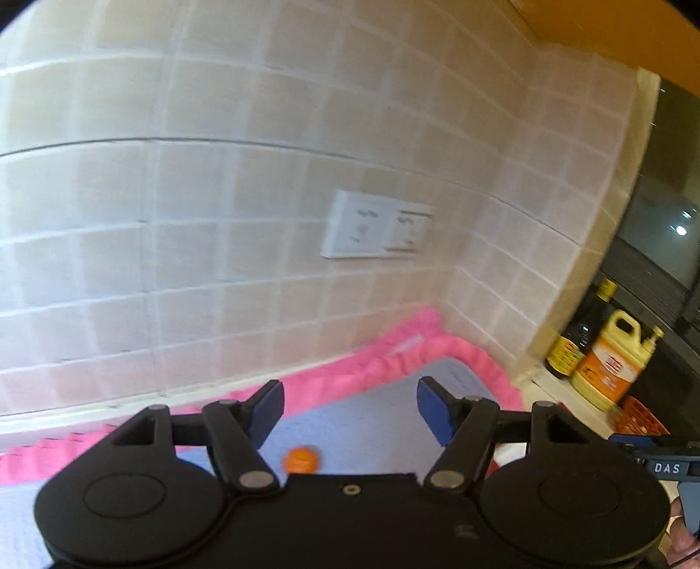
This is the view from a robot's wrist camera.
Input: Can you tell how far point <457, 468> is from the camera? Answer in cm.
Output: Its depth is about 6 centimetres.
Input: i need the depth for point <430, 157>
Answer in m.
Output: I'd say 0.39 metres.
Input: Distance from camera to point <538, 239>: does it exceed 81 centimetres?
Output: Nope.
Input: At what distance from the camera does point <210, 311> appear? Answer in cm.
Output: The depth is 34 centimetres.
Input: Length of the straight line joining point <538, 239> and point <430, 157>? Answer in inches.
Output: 9 inches or so.
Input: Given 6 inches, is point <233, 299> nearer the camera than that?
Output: Nope.
